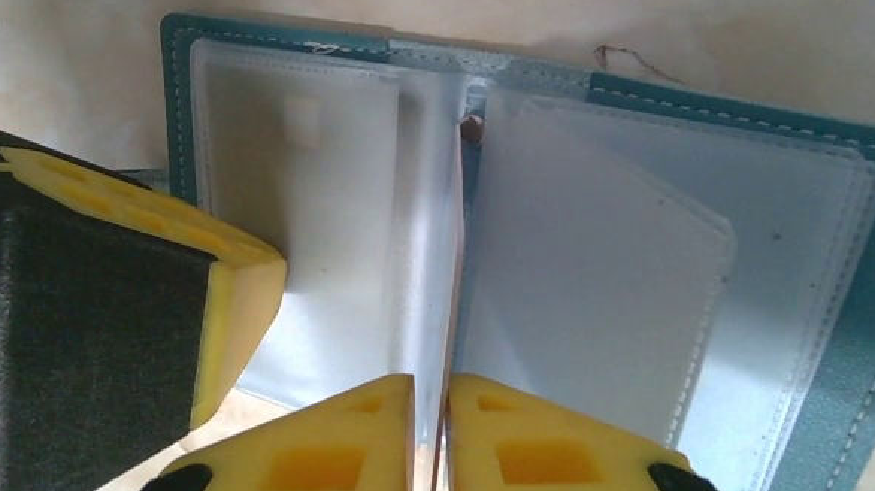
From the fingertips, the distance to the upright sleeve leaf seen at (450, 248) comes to 1.6in.
